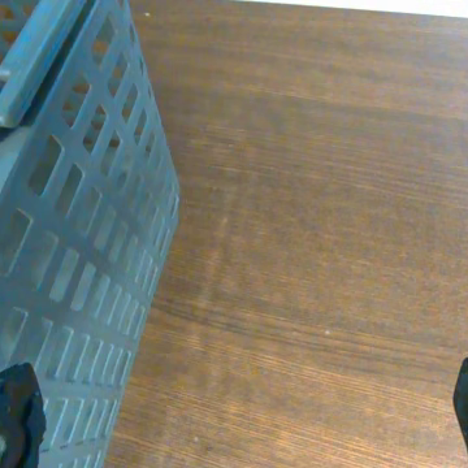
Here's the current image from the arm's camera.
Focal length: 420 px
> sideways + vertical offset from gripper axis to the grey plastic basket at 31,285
Shift 0.099 m left and 0.032 m down.
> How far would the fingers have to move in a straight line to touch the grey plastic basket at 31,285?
Around 0.137 m, I'd say.
